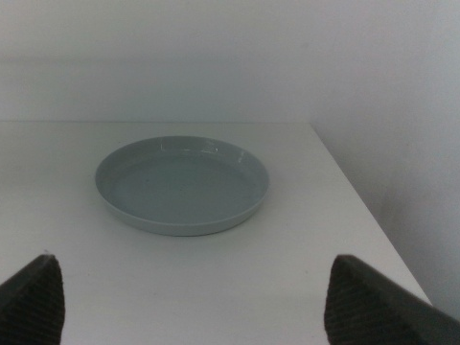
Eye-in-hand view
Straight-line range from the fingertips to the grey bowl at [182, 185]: 36.3 centimeters.
